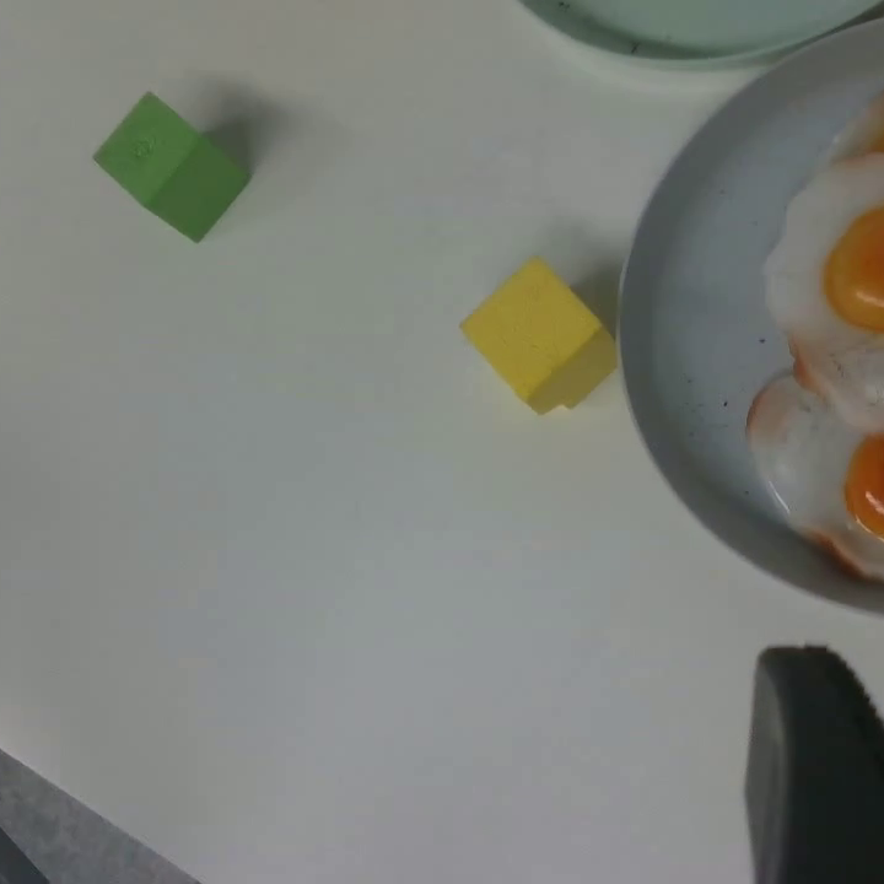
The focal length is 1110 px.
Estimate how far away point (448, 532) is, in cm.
38.0
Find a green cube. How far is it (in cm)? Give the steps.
Position in the image: (161, 157)
Edge pixels: (141, 204), (200, 133)
Span in pixels = √((200 - 141)² + (204 - 133)²) = 92 px
Real span ≈ 3.4 cm
Distance from the camera = focal length × real span / span in pixels = 1110 × 3.4 / 92 = 41.0 cm
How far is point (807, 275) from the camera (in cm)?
33.8
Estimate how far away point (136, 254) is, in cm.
45.2
